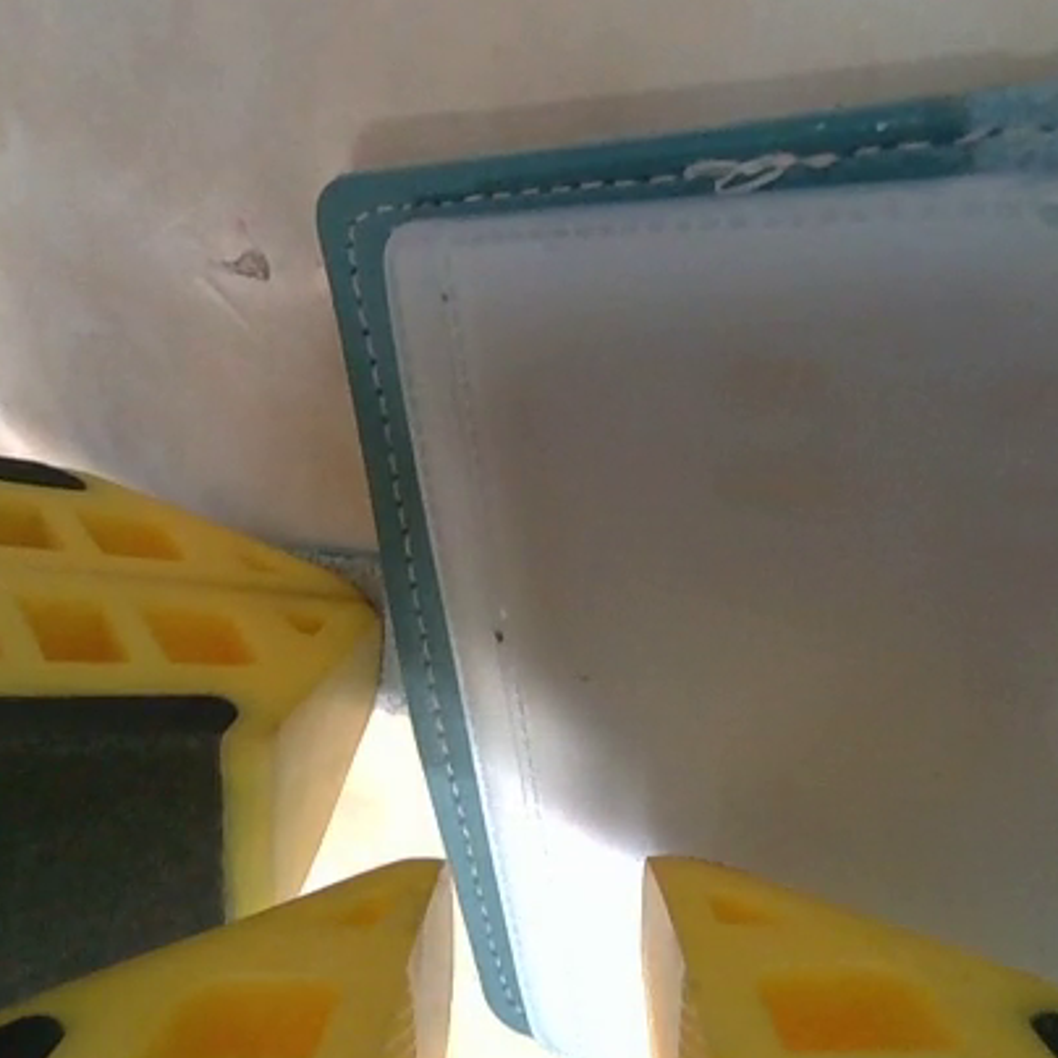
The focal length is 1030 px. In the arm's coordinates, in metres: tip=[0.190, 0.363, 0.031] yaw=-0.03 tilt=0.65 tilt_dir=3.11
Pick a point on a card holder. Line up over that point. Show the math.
Card holder: at (831, 559)
Going straight down, the gripper lands at: (621, 830)
Error right in the image ≈ 0.017 m
Error up in the image ≈ 0.036 m
Image right, in the arm's axes = (cos(yaw), sin(yaw)) = (cos(-0.03), sin(-0.03)) = (1.000, -0.030)
Image up, in the arm's axes = (-sin(yaw), cos(yaw)) = (0.030, 1.000)
Move = error right × image right + error up × image up = 0.017 × (1.000, -0.030) + 0.036 × (0.030, 1.000) = (0.018, 0.035) m
New position = tip + move = (0.190, 0.363) + (0.018, 0.035) = (0.208, 0.398) m
Distance to move = √(0.018² + 0.035²) = 0.039 m
Lined up already (within 0.02 m)? 0.039 ≥ 0.02, so no
